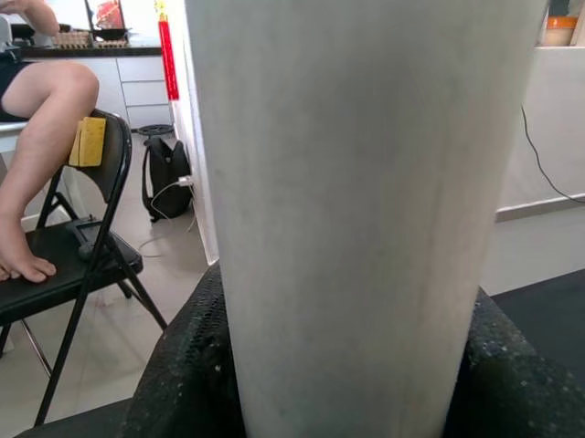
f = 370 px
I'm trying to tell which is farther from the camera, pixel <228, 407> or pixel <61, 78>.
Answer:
pixel <61, 78>
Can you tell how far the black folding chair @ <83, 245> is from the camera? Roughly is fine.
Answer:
84 cm
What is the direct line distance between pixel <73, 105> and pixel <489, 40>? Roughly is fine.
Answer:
97 cm
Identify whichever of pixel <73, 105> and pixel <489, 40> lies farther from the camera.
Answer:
pixel <73, 105>
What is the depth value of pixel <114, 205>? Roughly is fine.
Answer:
79 cm
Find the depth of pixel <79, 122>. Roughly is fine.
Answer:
83 cm
